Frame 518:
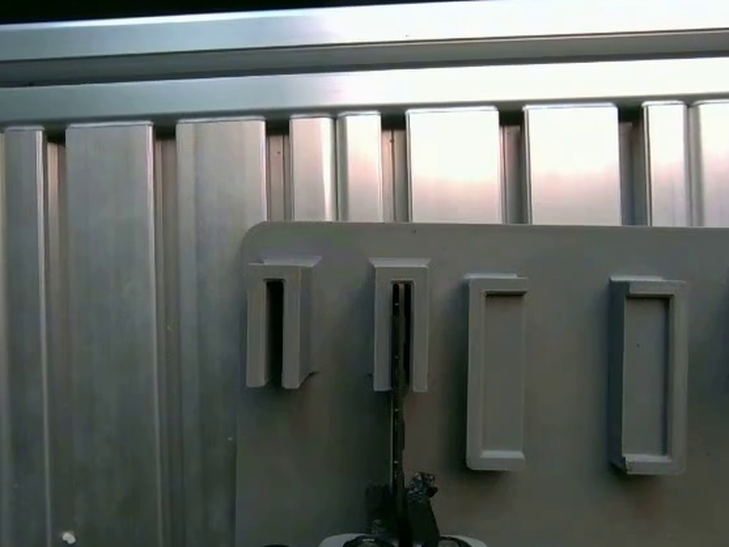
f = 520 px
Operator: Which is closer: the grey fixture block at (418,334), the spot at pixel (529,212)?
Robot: The grey fixture block at (418,334).
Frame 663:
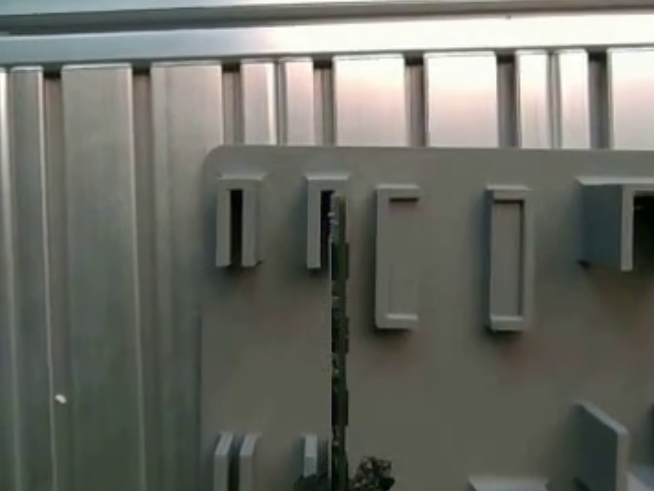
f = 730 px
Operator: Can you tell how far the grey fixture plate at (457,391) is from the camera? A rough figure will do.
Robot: ~0.32 m.
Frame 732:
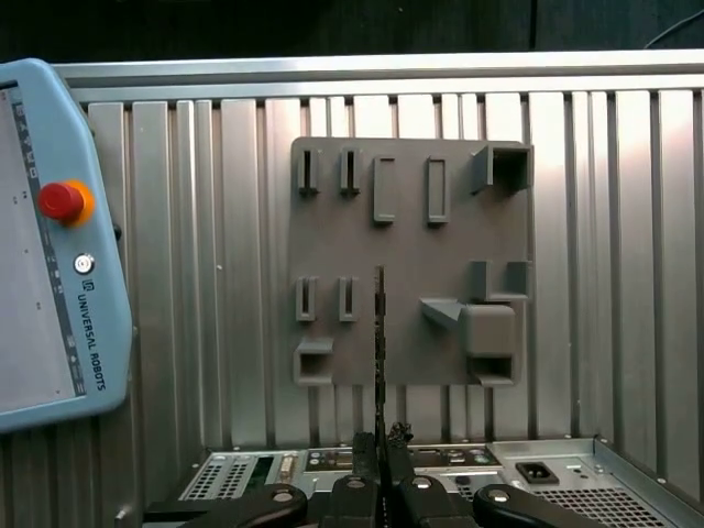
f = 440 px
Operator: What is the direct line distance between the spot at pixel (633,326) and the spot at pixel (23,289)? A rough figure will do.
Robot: ~0.53 m.
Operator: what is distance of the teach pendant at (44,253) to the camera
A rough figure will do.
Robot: ~0.35 m.
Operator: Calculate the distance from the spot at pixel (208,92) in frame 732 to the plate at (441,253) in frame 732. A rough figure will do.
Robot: ~0.25 m.
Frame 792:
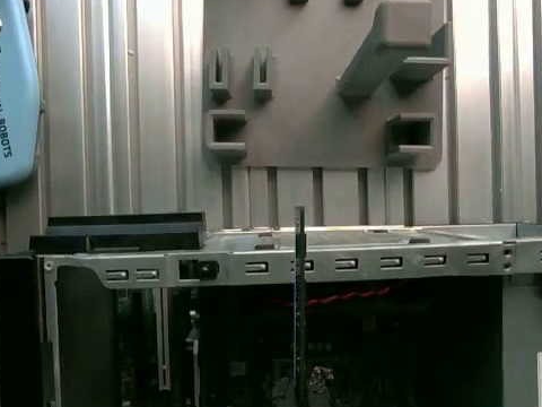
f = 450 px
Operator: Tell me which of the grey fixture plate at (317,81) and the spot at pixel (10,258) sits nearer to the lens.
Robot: The spot at pixel (10,258).
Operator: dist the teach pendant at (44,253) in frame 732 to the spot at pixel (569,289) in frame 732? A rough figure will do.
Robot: ~0.45 m.
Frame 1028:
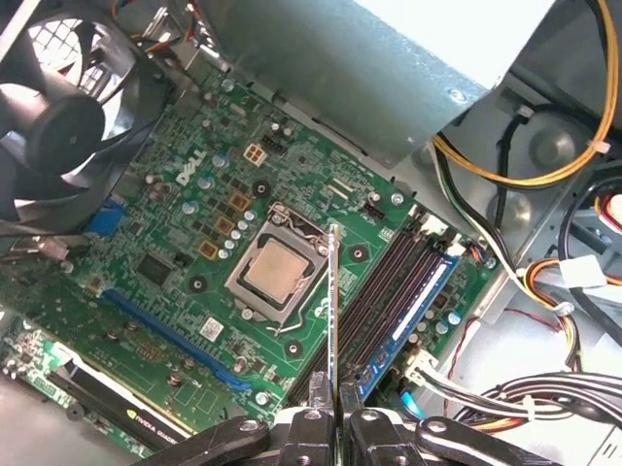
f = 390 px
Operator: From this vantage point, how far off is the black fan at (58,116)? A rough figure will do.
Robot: ~0.14 m.
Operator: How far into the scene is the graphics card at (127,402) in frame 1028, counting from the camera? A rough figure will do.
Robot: ~0.18 m.
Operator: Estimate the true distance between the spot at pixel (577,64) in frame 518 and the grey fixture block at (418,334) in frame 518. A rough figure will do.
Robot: ~0.11 m.
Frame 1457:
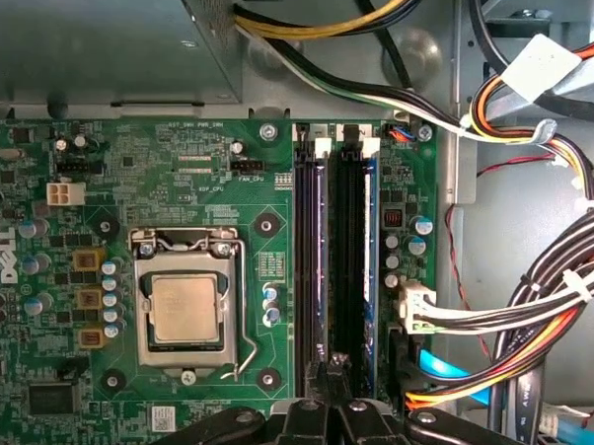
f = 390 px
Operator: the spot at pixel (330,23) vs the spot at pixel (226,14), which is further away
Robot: The spot at pixel (330,23).
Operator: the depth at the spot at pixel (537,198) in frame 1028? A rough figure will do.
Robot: ~0.26 m.
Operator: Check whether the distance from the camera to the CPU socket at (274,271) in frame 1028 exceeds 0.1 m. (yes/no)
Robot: Yes.
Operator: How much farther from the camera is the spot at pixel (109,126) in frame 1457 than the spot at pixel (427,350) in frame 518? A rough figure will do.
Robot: 0.03 m.
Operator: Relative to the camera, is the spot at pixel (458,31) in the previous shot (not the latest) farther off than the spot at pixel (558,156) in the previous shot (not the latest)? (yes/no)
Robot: No.
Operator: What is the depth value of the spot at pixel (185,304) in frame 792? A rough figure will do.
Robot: ~0.37 m.
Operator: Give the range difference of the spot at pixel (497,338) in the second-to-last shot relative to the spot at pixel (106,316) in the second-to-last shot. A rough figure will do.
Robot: ~0.04 m.
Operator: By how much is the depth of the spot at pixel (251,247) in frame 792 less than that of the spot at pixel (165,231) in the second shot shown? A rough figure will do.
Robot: 0.07 m.
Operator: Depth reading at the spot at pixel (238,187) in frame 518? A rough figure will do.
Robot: ~0.18 m.
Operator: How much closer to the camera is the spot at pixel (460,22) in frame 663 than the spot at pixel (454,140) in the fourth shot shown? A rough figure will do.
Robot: 0.08 m.
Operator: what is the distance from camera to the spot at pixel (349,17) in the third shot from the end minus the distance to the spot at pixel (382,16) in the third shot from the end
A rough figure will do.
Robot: ~0.13 m.
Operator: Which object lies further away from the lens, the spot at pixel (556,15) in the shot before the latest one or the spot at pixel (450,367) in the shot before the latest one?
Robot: The spot at pixel (450,367) in the shot before the latest one.
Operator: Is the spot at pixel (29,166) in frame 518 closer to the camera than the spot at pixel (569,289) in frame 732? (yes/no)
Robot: Yes.
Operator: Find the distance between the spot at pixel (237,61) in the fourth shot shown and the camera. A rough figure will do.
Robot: ~0.38 m.
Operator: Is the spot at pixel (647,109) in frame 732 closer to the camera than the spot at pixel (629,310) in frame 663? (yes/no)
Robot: No.
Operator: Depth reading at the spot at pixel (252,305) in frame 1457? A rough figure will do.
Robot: ~0.19 m.
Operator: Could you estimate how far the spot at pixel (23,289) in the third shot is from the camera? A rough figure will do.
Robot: ~0.36 m.
